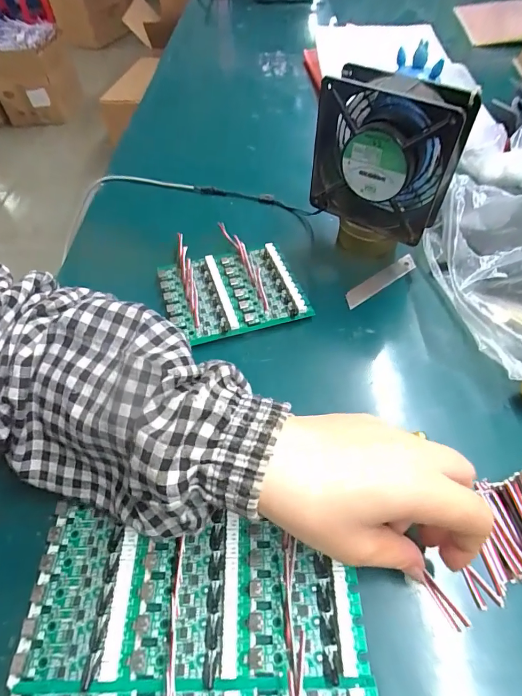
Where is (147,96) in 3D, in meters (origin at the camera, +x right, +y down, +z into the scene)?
(-0.244, -0.541, 0.868)

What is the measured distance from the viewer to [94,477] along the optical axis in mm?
252

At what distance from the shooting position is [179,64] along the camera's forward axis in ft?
2.518

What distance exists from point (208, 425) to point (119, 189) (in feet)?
1.360

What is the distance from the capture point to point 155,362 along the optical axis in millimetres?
209

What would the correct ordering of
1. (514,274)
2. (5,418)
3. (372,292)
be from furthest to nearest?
(372,292), (514,274), (5,418)

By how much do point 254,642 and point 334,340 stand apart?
0.224 m

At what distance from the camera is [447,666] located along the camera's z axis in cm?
21.7

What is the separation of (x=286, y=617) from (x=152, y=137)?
40.67 inches

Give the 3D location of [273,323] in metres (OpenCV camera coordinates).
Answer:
(0.011, -0.022, 0.359)

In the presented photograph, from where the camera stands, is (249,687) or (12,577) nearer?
(249,687)

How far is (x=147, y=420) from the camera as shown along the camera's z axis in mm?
194

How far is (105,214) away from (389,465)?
1.559 ft

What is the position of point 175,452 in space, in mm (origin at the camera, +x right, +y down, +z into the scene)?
(-40, 49, 188)

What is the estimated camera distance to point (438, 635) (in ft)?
0.735

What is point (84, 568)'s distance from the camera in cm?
24.5

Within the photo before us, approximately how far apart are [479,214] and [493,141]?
0.115m

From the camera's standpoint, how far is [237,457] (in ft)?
0.617

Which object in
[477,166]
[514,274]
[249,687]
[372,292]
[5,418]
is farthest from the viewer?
[477,166]

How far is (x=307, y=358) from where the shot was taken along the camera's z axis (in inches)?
13.47

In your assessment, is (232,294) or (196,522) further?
(232,294)

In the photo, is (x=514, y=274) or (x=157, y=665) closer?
(x=157, y=665)

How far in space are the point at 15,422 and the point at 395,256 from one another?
35.7 centimetres
